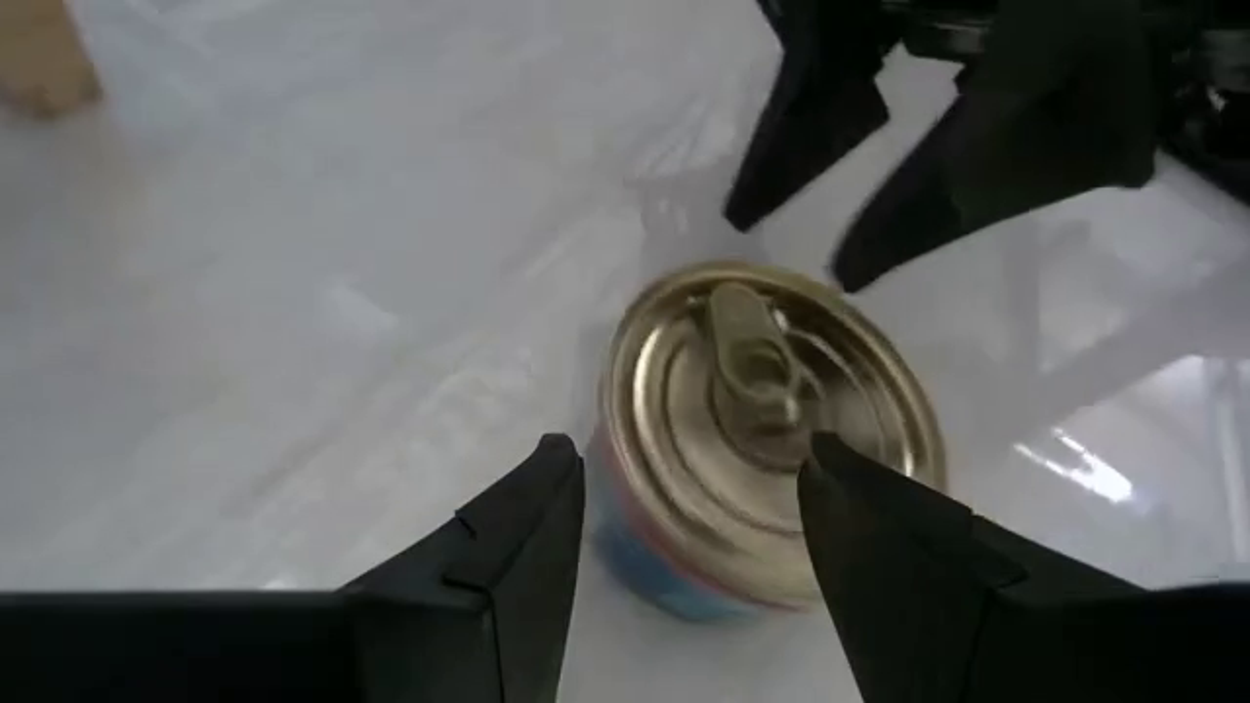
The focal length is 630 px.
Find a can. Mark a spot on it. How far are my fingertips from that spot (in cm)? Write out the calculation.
Where the fingertips would meet: pixel (689, 468), depth ~ 11.0 cm
Can: pixel (745, 325), depth ~ 14.7 cm
Ahead = object depth - fingertip depth = 14.7 - 11.0 = 3.7 cm
Right of the fingertips ~ 1.6 cm
Down from the fingertips ~ -2.7 cm
Straight-line distance = sqrt(ahead**2 + right**2 + down**2) = sqrt(3.7**2 + 1.6**2 + (-2.7)**2) = 4.9 cm
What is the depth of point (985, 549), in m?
0.065
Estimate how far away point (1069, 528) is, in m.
0.226
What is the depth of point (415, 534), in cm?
15.6
